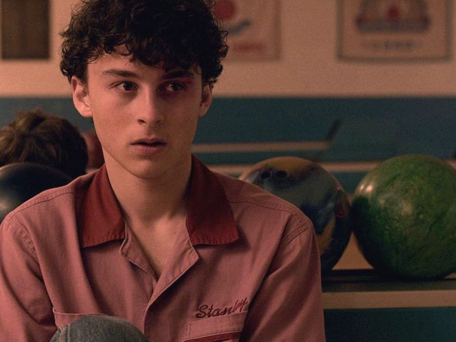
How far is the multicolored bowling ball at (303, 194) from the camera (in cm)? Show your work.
Edge pixels: (255, 164), (339, 260)
True span ≈ 32.6 cm
Span in the image = √((339 − 255)² + (260 − 164)²) = 128 px
Focal length ≈ 720 px
Distance = focal length × true span ÷ span in the image = 720 × 32.6 ÷ 128 = 183.4 cm
